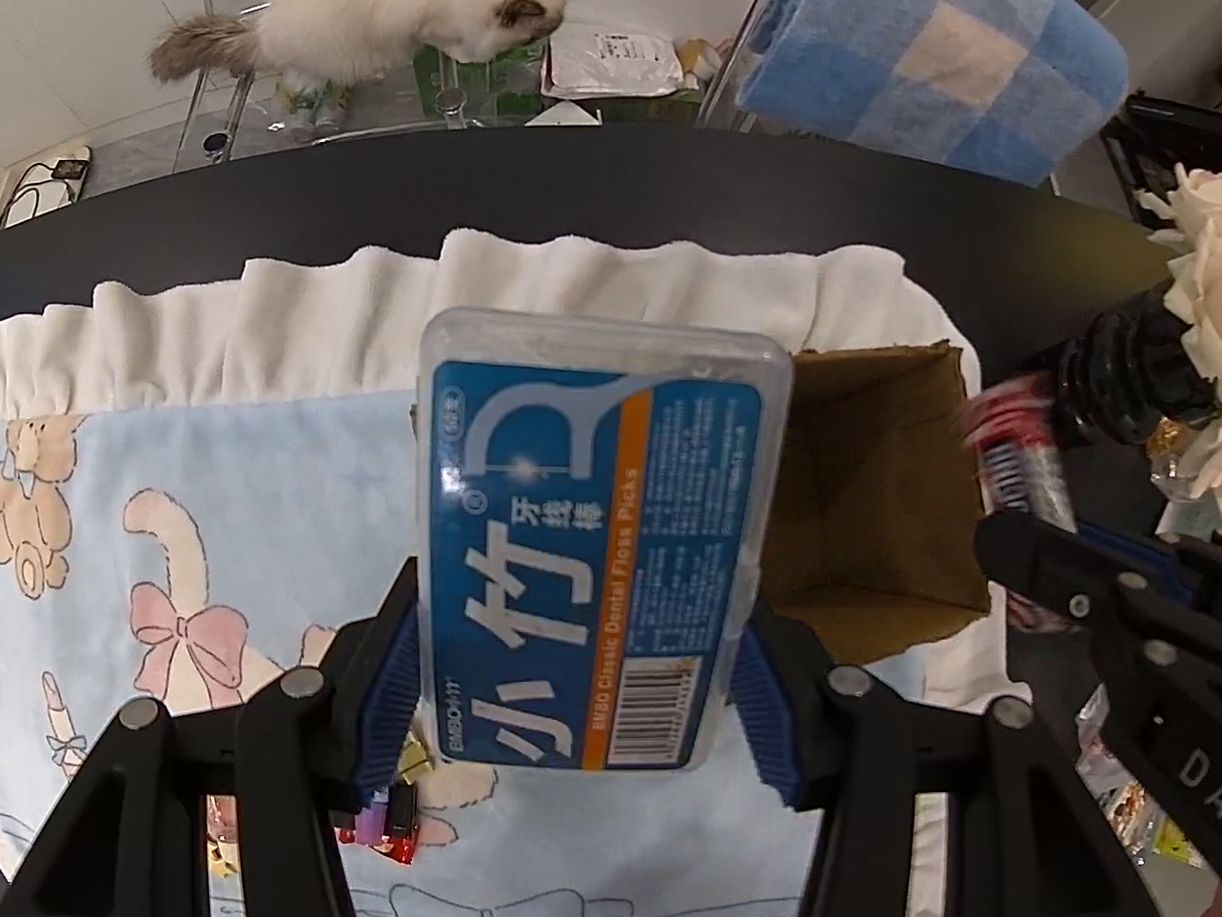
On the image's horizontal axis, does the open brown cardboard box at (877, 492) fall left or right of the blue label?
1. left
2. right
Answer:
2. right
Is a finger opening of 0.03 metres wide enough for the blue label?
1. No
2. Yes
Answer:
1. No
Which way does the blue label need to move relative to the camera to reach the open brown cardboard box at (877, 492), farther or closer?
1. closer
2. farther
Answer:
2. farther
